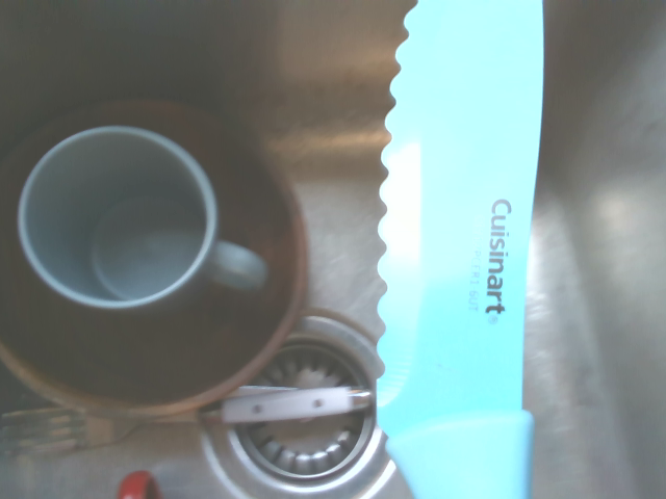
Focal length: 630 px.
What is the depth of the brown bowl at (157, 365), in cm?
33.4
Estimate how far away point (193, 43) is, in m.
0.32
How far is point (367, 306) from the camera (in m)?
0.39
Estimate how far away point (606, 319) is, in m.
0.37
